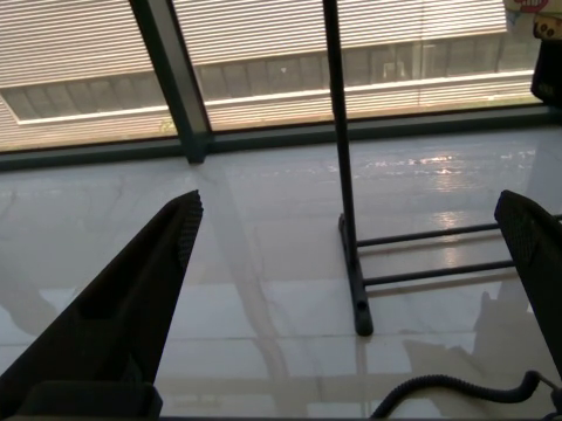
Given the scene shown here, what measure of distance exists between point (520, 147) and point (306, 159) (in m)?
0.531

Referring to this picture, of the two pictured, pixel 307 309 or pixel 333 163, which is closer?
pixel 307 309

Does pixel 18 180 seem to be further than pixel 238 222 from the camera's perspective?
Yes

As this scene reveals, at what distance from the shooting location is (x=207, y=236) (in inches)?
32.51

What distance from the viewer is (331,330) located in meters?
0.583

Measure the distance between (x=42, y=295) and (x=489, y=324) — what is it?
78.3cm

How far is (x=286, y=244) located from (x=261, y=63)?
0.652 meters

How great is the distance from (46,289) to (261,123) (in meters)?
0.675

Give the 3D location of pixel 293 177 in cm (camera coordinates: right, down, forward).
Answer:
(3.1, -8.2, 93.6)

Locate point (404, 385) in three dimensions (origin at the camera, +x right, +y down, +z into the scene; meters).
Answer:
(0.165, 0.234, 0.495)

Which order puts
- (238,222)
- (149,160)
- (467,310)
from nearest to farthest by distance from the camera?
(467,310), (238,222), (149,160)

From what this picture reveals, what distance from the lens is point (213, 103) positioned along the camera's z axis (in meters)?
1.168

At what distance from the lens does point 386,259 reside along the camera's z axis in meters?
0.695

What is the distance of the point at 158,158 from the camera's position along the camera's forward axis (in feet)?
3.741

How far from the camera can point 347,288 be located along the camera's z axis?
64.9cm

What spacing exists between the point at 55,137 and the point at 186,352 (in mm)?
963

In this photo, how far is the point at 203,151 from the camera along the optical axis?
108.0cm

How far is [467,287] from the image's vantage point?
60.9 centimetres

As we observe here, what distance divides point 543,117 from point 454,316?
0.700 m

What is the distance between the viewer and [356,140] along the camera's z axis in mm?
1059

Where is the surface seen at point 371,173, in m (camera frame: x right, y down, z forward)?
(0.217, -0.088, 0.895)

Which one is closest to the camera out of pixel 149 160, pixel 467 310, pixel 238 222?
pixel 467 310
